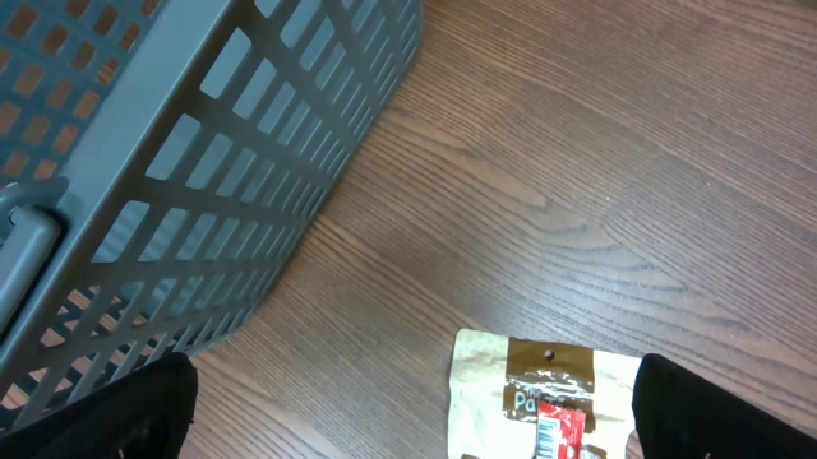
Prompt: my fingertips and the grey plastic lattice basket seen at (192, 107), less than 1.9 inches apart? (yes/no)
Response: No.

